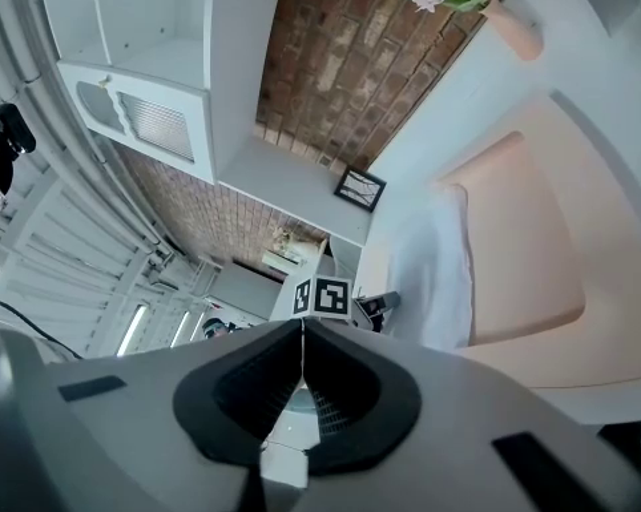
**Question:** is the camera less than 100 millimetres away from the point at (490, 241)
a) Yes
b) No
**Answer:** b

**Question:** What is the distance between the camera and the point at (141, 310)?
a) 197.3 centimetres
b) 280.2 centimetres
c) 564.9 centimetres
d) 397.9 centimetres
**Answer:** b

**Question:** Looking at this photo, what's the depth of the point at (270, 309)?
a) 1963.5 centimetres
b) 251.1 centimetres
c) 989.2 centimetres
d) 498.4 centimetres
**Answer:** b

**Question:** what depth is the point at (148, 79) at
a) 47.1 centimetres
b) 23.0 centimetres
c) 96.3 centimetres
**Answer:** b

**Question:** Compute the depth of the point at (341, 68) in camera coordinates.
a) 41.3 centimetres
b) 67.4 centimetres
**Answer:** a

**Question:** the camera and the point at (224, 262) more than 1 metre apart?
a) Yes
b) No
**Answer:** a

